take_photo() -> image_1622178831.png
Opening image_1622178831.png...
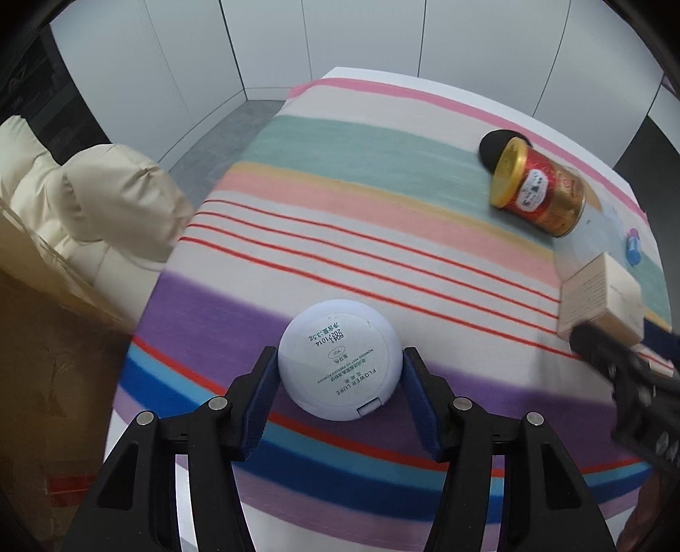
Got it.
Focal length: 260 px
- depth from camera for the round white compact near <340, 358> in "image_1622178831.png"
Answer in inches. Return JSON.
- {"answer_in": 4.3}
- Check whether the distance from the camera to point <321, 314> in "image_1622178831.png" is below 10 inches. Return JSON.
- {"answer": true}
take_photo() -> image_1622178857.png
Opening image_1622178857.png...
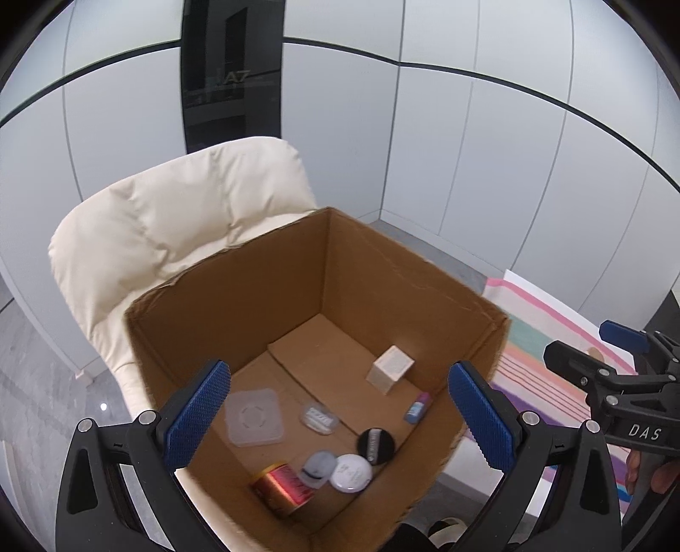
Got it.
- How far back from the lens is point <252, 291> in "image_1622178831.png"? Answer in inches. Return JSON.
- {"answer_in": 5.8}
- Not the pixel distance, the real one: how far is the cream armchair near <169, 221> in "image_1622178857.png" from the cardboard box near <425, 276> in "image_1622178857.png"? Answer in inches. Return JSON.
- {"answer_in": 15.4}
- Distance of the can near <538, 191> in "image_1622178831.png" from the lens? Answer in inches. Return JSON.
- {"answer_in": 4.8}
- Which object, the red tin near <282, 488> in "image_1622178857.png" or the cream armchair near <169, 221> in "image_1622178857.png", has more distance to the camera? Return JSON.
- {"answer": "cream armchair"}
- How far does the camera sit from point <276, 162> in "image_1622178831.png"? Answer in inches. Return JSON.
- {"answer_in": 7.5}
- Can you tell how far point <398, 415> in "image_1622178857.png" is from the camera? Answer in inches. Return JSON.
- {"answer_in": 13.8}
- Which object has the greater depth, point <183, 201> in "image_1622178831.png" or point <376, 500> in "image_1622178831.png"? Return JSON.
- {"answer": "point <183, 201> in \"image_1622178831.png\""}
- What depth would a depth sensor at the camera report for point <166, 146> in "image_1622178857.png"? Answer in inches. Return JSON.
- {"answer_in": 22.9}
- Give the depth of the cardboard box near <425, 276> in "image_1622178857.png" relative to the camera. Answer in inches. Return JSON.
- {"answer_in": 11.6}
